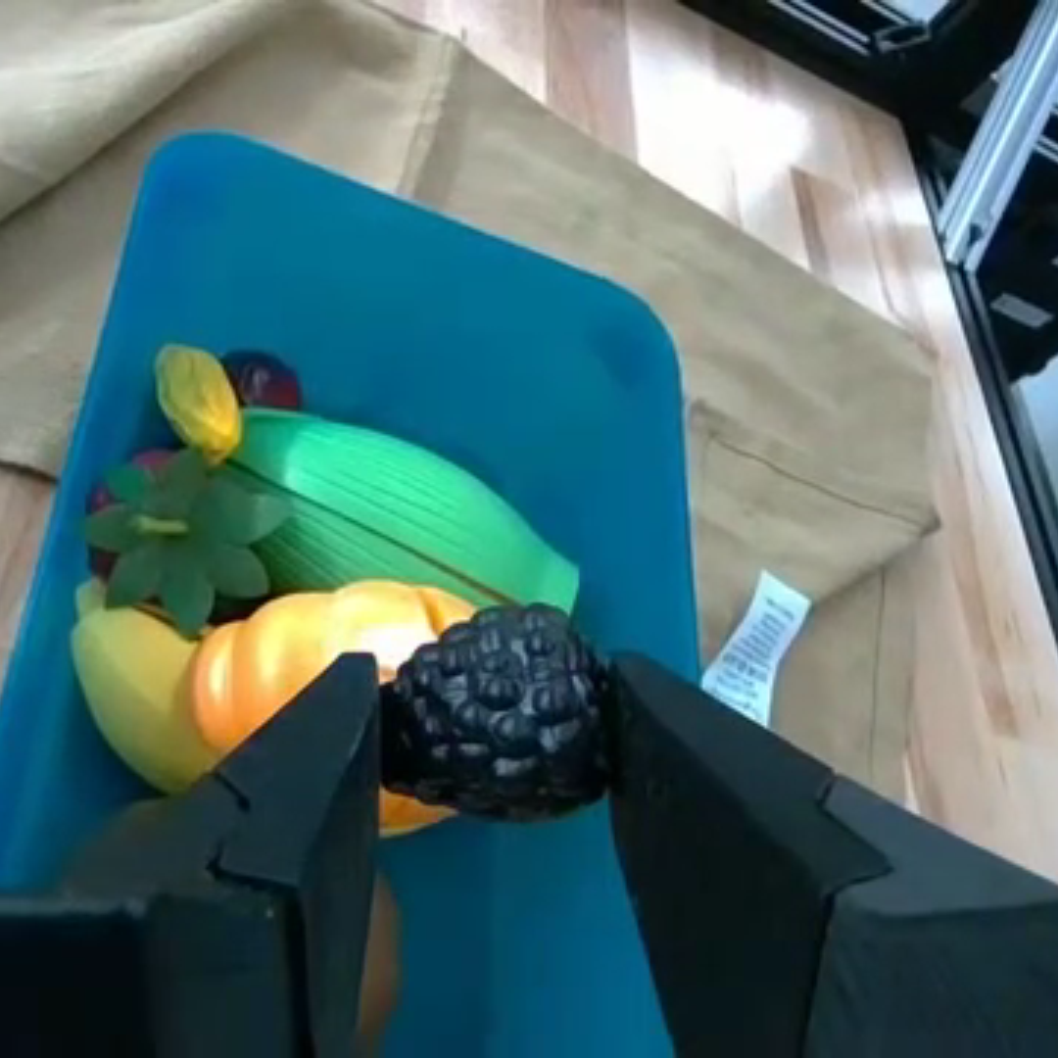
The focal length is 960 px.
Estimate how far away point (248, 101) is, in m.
0.30
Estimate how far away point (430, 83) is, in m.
0.34
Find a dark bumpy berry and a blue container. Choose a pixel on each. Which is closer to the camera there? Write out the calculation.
Dark bumpy berry: pixel (495, 706), depth ≈ 10.1 cm
Blue container: pixel (636, 386), depth ≈ 23.0 cm
Depths: 10.1 < 23.0
Closer to the camera: dark bumpy berry
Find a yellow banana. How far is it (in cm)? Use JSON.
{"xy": [127, 692], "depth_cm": 17.8}
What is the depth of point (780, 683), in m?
0.29
